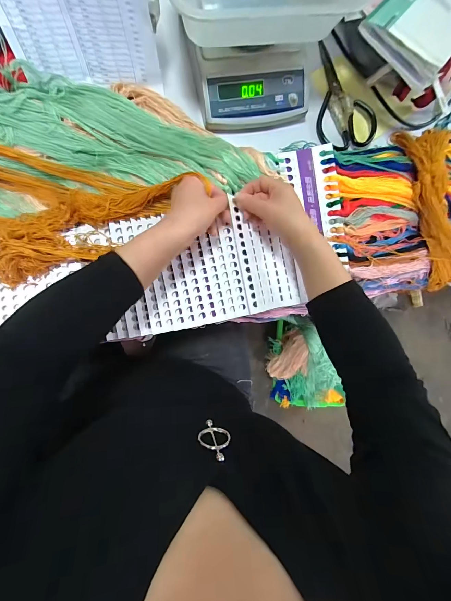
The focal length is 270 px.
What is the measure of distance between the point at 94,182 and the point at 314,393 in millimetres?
962

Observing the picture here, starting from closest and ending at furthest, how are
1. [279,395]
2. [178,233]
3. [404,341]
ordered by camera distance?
[178,233]
[279,395]
[404,341]

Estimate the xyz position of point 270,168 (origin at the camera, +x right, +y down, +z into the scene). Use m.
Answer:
(0.071, -0.207, 0.429)

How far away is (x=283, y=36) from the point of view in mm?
448

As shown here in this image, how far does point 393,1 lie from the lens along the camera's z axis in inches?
16.57

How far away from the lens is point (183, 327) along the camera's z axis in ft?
1.38

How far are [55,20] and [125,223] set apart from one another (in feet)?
1.00

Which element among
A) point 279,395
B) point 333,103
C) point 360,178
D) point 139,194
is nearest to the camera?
point 139,194

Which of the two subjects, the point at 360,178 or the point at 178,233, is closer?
the point at 178,233

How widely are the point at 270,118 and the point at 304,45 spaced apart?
117 millimetres

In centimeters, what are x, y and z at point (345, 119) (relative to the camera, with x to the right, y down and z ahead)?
(22.5, -33.7, 51.0)

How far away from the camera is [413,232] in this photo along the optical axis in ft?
1.62

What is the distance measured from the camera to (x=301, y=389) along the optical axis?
1.01m

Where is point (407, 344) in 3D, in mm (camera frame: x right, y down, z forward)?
(855, 207, 1283)

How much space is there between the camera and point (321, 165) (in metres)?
0.43

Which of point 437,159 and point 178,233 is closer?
point 178,233

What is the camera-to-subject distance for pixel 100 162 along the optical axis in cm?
40.2

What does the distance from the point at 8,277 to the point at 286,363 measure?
2.741 feet

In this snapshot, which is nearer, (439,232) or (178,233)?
(178,233)

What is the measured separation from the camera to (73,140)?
41.9cm

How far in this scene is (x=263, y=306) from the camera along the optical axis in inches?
16.68

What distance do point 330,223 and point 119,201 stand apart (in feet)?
1.07

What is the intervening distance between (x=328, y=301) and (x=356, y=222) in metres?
0.16
